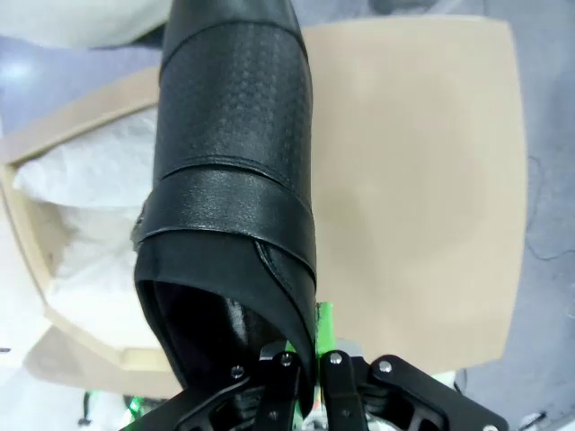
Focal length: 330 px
The depth of the spot at (186, 252) is 4 inches.
The spot at (511, 365) and the shoe at (234, 171) are 91 inches apart.
From the lens, the shoe at (234, 171) is about 4 inches away.
In the real scene, the spot at (499, 99) and the spot at (191, 149) are separated by 18 inches, point to point.
The picture puts the spot at (499, 99) at a depth of 14 inches.
Ranking the spot at (287, 87) and the spot at (180, 227) by depth, the farther comes out as the spot at (287, 87).
Between the spot at (287, 87) and the spot at (409, 179), the distance is 13 inches.
